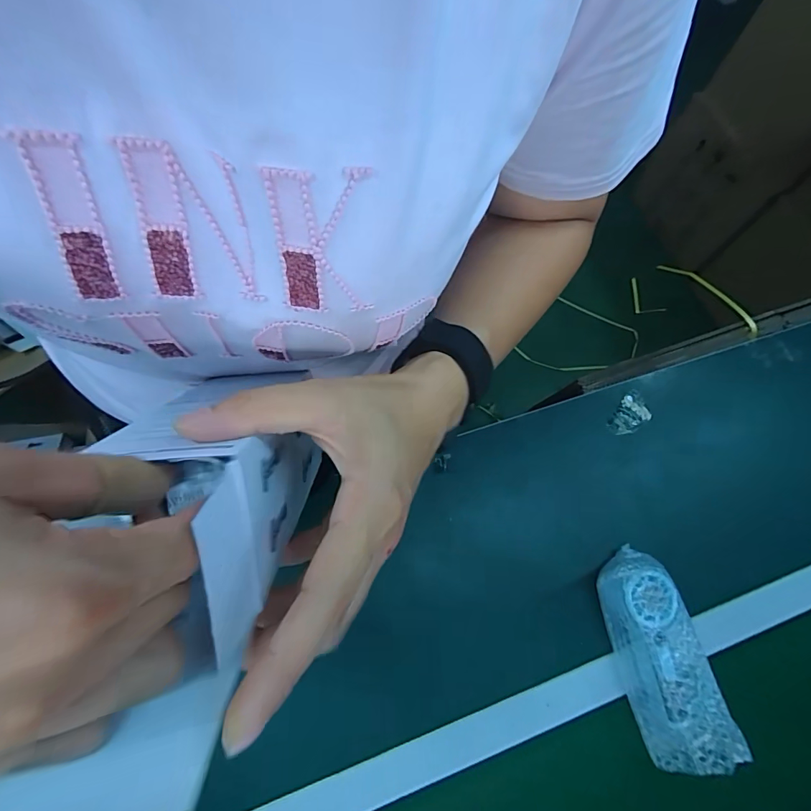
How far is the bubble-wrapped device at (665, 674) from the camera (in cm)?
46.5
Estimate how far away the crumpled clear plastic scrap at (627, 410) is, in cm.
61.4
